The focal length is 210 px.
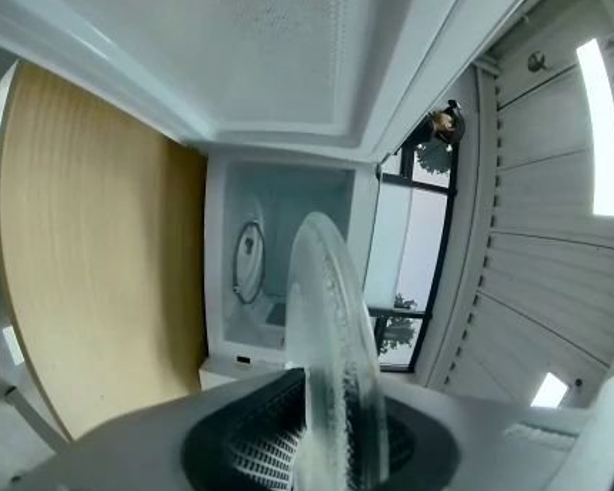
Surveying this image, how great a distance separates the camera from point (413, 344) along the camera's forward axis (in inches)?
103.53

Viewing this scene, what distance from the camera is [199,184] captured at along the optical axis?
0.968 feet

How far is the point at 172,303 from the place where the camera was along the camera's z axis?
25.1 centimetres

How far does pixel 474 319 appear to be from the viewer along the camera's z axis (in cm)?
203.5

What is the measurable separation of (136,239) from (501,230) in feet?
9.329

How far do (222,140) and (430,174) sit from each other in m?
2.804

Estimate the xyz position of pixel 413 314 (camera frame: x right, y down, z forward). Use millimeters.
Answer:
(1400, 884, 2570)

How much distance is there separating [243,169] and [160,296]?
22.1 cm

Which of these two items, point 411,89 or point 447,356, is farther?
point 447,356

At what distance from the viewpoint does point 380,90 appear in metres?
0.121

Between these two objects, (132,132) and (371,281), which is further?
(371,281)

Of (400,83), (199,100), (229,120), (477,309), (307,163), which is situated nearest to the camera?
(400,83)

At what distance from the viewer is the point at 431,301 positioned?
254.7 centimetres

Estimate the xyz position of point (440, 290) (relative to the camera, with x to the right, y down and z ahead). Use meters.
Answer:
(1.715, 0.546, 2.481)

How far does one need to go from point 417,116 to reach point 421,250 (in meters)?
2.718

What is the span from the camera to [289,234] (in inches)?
20.88

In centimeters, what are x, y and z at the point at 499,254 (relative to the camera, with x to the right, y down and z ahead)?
(205.1, 5.1, 187.9)

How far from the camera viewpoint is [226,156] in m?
0.280

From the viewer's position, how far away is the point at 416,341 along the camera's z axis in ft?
8.606

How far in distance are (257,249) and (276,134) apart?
291mm

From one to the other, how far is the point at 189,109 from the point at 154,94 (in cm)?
3.6

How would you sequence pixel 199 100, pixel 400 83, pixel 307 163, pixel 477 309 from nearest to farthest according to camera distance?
1. pixel 400 83
2. pixel 199 100
3. pixel 307 163
4. pixel 477 309

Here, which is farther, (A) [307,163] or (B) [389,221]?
(B) [389,221]
